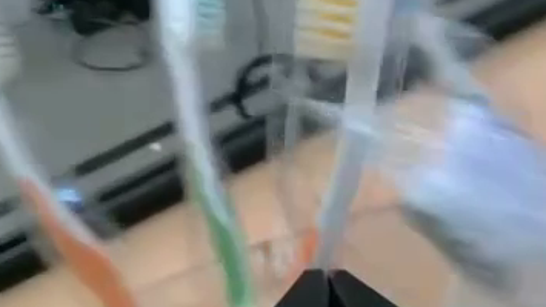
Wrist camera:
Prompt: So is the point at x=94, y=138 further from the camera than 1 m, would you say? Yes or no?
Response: yes

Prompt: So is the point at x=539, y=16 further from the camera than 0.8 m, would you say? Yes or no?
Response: no

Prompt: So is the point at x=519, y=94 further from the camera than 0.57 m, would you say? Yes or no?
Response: no

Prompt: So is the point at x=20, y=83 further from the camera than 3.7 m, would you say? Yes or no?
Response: no

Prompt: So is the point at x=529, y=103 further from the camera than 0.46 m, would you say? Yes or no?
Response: no

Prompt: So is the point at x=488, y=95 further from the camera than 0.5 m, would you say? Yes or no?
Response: no

